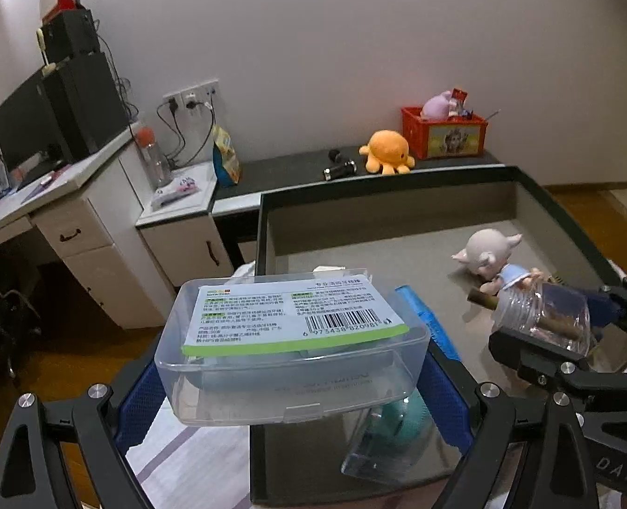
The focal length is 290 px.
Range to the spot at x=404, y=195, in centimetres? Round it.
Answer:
I'd say 26 cm.
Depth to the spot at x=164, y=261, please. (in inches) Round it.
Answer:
40 in, roughly.
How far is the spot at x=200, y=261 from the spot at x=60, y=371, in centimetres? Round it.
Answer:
~98 cm
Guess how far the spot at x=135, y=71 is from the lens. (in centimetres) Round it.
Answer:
The spot at x=135, y=71 sits about 83 cm away.
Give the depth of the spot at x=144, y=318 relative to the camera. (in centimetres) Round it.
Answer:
Somewhere near 102 cm.
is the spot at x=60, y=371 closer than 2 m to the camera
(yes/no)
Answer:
yes
